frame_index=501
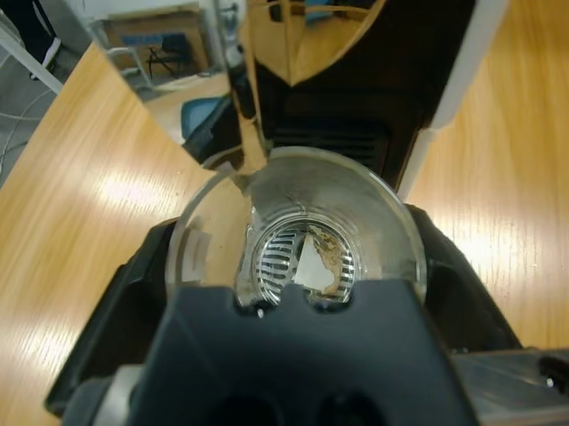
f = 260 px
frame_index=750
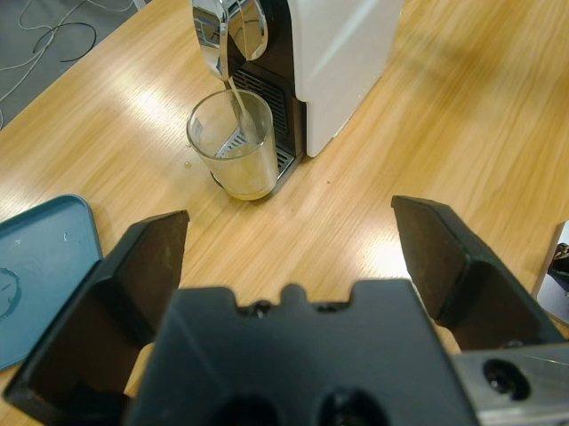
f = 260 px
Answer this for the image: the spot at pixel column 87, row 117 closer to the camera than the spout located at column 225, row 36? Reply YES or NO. NO
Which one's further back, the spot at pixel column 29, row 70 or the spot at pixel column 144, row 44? spot at pixel column 29, row 70
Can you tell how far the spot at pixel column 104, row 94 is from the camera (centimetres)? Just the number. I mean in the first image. 30.5
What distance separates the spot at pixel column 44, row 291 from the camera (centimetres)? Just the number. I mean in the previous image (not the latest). 22.6
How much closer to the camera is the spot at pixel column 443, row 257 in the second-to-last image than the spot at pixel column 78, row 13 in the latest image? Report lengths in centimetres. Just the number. 157.1
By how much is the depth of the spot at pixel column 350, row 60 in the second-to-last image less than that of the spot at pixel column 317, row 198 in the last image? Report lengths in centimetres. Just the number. 24.8
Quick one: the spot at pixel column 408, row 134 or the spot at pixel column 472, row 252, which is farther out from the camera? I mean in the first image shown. spot at pixel column 472, row 252
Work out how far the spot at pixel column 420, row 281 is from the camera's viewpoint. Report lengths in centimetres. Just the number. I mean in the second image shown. 9.8
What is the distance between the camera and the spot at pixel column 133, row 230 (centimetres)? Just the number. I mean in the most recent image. 8.9
